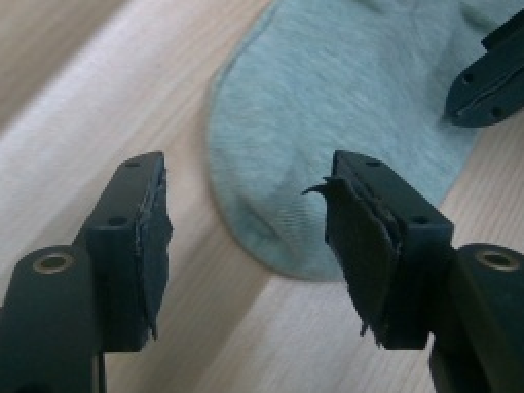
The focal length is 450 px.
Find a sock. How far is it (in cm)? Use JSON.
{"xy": [356, 83], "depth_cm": 13.3}
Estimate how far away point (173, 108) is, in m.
0.133
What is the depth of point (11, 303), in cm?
6.4
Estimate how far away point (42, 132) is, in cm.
12.3
